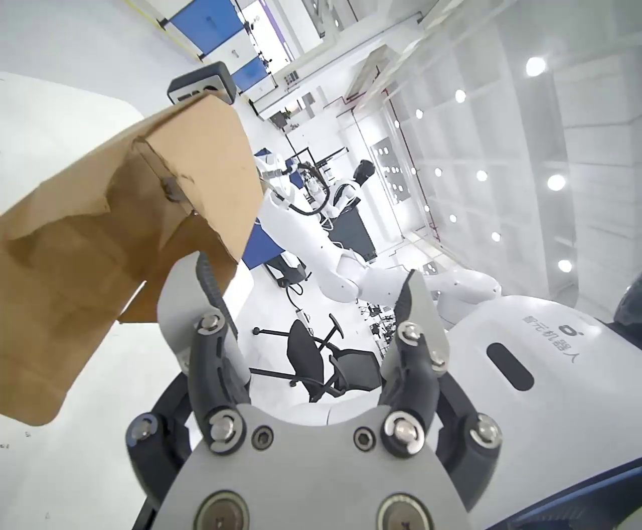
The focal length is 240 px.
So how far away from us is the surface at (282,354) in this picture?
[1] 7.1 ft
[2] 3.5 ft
1
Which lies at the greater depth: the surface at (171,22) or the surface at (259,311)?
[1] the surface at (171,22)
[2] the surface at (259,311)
1
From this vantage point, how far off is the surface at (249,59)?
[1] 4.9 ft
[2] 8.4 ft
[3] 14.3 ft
3
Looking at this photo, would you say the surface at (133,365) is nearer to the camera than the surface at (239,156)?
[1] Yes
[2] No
2
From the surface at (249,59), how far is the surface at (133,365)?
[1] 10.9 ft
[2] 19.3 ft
2
